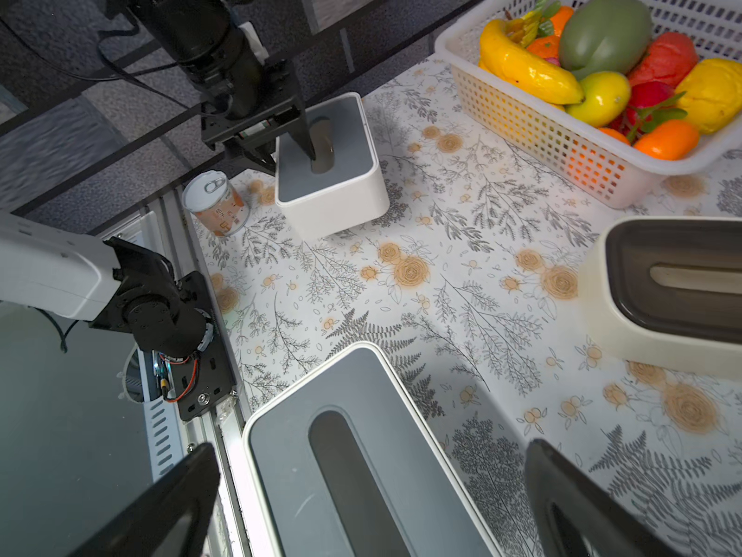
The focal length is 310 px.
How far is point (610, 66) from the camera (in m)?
0.376
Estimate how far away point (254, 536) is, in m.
0.308
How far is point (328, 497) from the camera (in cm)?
20.4
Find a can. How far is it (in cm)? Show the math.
Pixel: (211, 198)
Endpoints: (197, 218), (235, 190)
Size in pixels = √((235 - 197)² + (218 - 190)²) = 47 px
Physical size ≈ 6.8 cm
Distance from the camera = focal length · physical size / size in pixels = 310 · 6.8 / 47 = 44.9 cm
